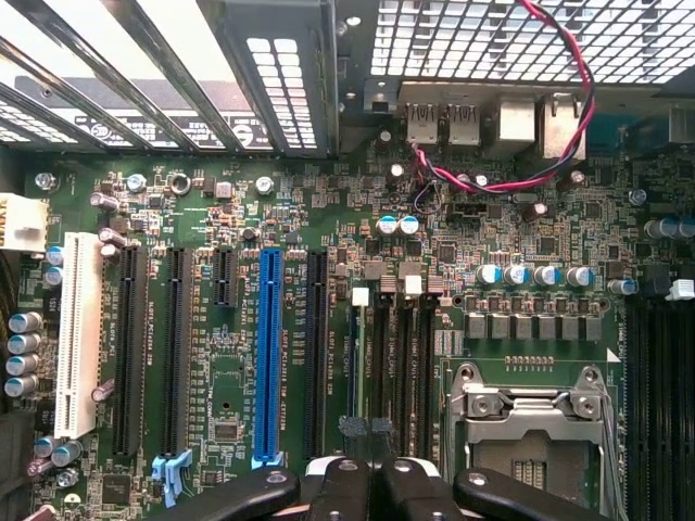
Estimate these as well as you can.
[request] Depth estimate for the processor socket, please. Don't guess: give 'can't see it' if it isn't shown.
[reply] 18.4 cm
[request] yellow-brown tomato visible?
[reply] No
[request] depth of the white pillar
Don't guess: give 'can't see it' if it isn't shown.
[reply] can't see it
